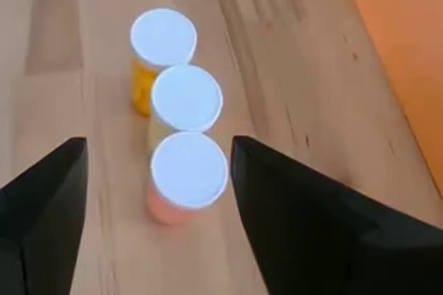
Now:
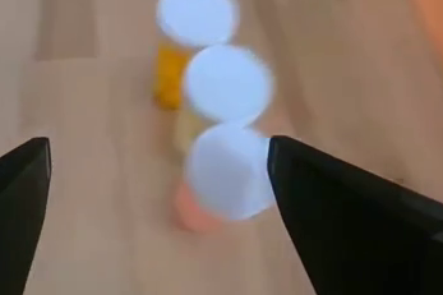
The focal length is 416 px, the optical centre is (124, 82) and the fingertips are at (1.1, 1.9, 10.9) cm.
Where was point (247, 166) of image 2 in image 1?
[205, 167]
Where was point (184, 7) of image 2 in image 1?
[151, 33]
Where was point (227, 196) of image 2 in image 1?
[185, 191]
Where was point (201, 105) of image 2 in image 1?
[163, 116]
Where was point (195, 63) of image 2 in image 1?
[160, 80]
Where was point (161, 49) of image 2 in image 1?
[135, 65]
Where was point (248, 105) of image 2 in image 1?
[203, 116]
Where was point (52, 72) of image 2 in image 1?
[41, 85]
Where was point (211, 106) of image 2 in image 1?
[171, 117]
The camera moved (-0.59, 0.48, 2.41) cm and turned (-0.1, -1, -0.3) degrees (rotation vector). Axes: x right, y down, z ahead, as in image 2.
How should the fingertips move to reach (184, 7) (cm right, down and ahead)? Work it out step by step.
In image 1: (151, 33)
Lens distortion: small
Corrected for the turn = (151, 33) rotated by (0.1, 1, 0.3) degrees = (159, 32)
Parallax in x = 159 − 184 = -25 px
Pixels from centre = 159 − 124 = 35 px
Depth = (focal length × move right − pixels from centre × move ahead) ÷ parallax = (416 × (-0.59) − 35 × 2.41) ÷ (-25) = (-245.44 − 84.35) ÷ (-25) = -329.79 ÷ (-25) = 13.2 cm
Right of the camera = (x − centre x) × depth ÷ focal length = (184 − 124) × 13.2 ÷ 416 = 1.9 cm
Down from the camera = (y − centre y) × depth ÷ focal length = (7 − 82) × 13.2 ÷ 416 = -2.4 cm
From the fingertips = (right, down, depth) − fingertips = (1.9, -2.4, 13.2) − (1.1, 1.9, 10.9) = (0.8, -4.3, 2.3) cm
Would the fingertips close on that exact spot? no
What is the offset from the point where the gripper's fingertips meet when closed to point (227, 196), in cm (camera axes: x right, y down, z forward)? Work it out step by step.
In image 1: (185, 191)
Lens distortion: small
Corrected for the turn = (185, 191) rotated by (0.1, 1, 0.3) degrees = (192, 191)
Parallax in x = 192 − 227 = -35 px
Pixels from centre = 192 − 124 = 68 px
Depth = (focal length × move right − pixels from centre × move ahead) ÷ parallax = (416 × (-0.59) − 68 × 2.41) ÷ (-35) = (-245.44 − 163.88) ÷ (-35) = -409.32 ÷ (-35) = 11.7 cm
Right of the camera = (x − centre x) × depth ÷ focal length = (227 − 124) × 11.7 ÷ 416 = 2.9 cm
Down from the camera = (y − centre y) × depth ÷ focal length = (196 − 82) × 11.7 ÷ 416 = 3.2 cm
From the fingertips = (right, down, depth) − fingertips = (2.9, 3.2, 11.7) − (1.1, 1.9, 10.9) = (1.8, 1.3, 0.8) cm
Would the fingertips close on that exact spot? maybe
